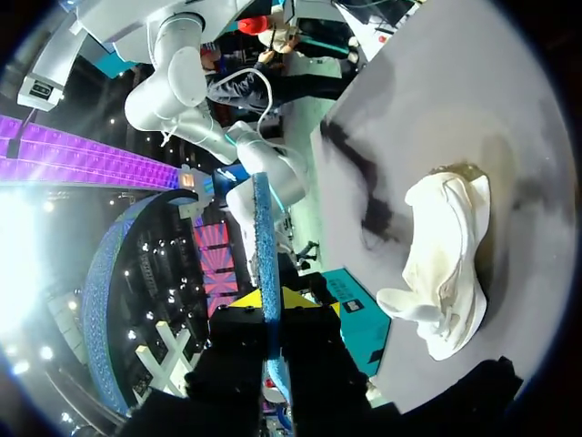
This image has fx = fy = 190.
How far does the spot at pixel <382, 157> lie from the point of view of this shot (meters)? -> 0.377 metres.
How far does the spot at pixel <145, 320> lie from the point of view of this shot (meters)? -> 3.721 metres.
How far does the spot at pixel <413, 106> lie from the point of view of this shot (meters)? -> 0.233 metres.
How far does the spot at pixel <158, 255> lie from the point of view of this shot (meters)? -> 4.972 metres.
